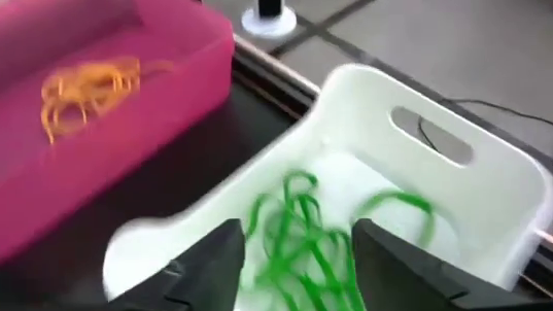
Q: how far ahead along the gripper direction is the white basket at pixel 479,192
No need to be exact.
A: 9 cm
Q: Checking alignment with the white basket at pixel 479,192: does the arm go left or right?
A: right
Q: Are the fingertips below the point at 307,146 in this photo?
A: yes
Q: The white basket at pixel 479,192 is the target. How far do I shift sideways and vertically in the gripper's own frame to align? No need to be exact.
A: right: 12 cm and down: 2 cm
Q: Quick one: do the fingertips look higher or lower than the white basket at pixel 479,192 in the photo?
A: lower
